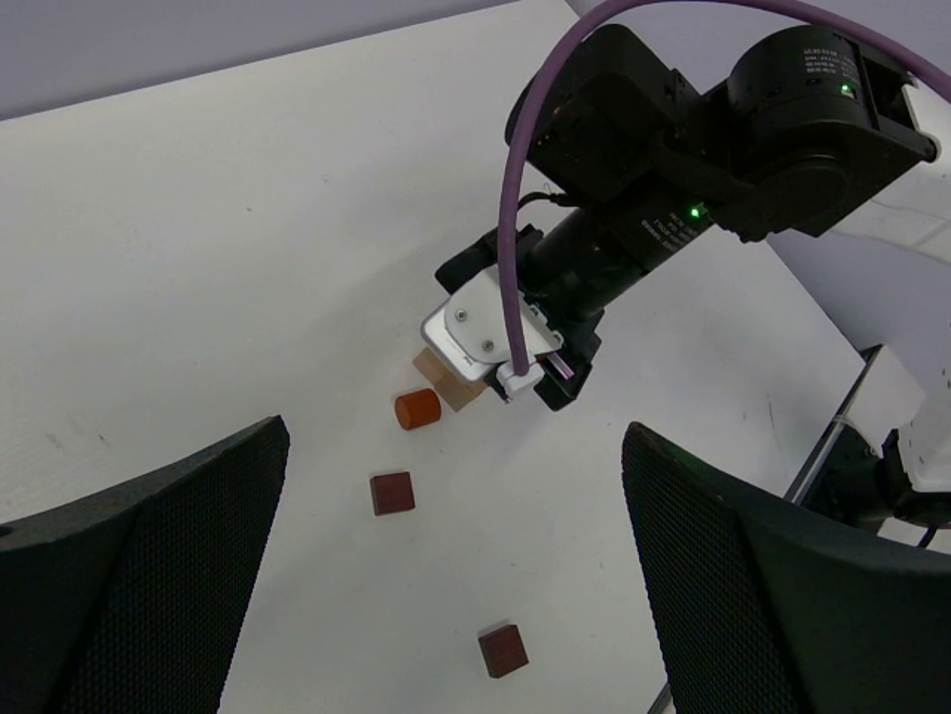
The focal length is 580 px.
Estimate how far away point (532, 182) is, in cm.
67.3
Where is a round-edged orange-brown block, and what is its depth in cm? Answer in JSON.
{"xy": [418, 409], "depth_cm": 47.6}
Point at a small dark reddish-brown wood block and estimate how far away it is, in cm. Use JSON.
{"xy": [502, 650], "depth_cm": 44.5}
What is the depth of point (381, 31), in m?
0.668
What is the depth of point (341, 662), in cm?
40.7
